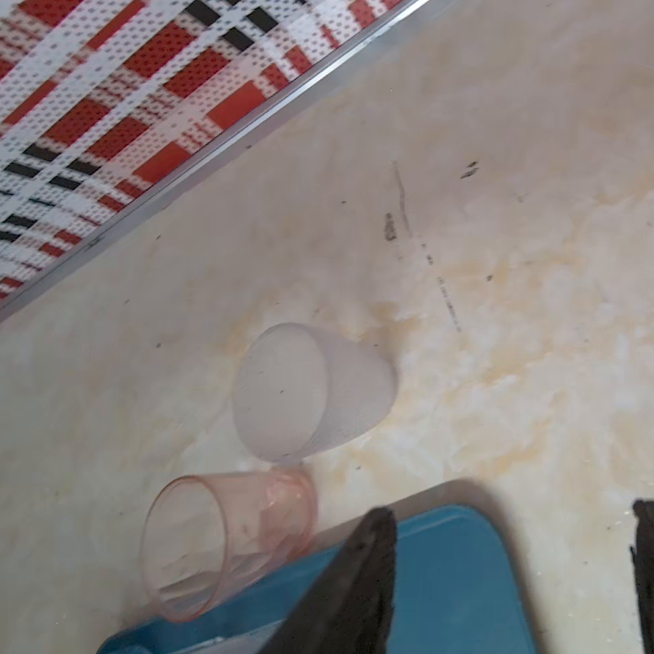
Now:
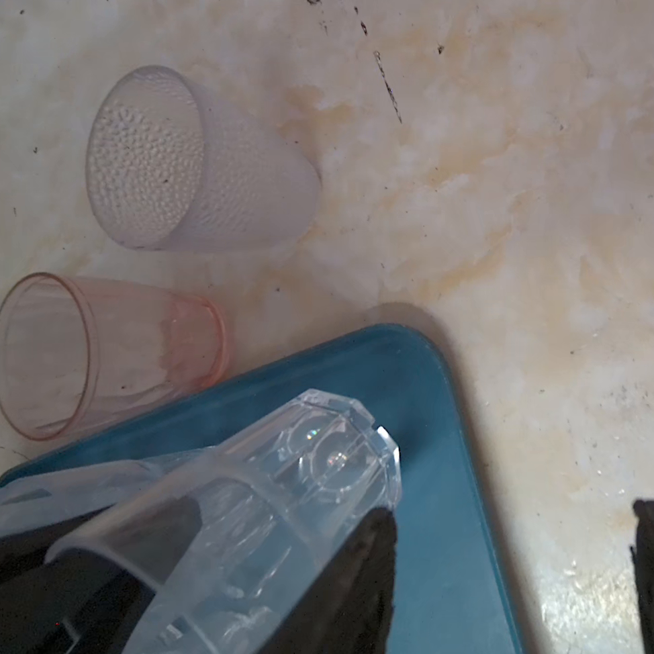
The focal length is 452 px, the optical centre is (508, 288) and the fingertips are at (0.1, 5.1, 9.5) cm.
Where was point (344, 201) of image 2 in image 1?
[415, 394]
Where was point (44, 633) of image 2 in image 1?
out of view
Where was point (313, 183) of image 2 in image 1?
[390, 380]
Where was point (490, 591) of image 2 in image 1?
out of view
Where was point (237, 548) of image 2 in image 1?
out of view
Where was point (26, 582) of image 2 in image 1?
out of view
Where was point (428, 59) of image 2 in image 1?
[480, 285]
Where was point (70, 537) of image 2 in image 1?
out of view
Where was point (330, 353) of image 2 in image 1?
[405, 525]
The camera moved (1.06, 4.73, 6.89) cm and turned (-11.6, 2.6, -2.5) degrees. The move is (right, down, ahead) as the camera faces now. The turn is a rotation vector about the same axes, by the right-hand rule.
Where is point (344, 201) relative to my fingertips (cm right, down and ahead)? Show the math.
Match in image 1: (415, 394)
Lens distortion: small, but non-square pixels can throw off triangulation
Depth ≈ 25.7 cm
Right of the camera ≈ -9.3 cm
Down from the camera ≈ -4.7 cm
From the fingertips = (right, down, depth) - fingertips = (-9.3, -4.7, 25.7) - (0.1, 5.1, 9.5) = (-9.4, -9.8, 16.2) cm
Between the fingers? no
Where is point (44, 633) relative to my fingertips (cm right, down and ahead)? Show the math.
Match in image 1: out of view, so can't triangulate
Depth ≈ 12.5 cm
Right of the camera ≈ -12.9 cm
Down from the camera ≈ 8.9 cm
From the fingertips = (right, down, depth) - fingertips = (-12.9, 8.9, 12.5) - (0.1, 5.1, 9.5) = (-13.0, 3.8, 3.0) cm
Between the fingers? no
